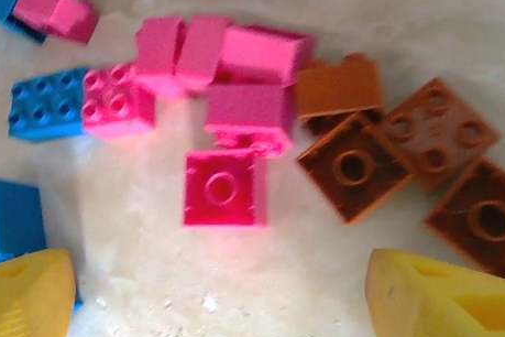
If the photo is flipped horizontally, on which side of the pink brick near column 226, row 180 would the orange-brown lego near column 490, row 216 appear: right or left?
left
To push the orange-brown lego near column 490, row 216 off the farther of the photo's left and right edges, which side of it do I poke, right or left?
right
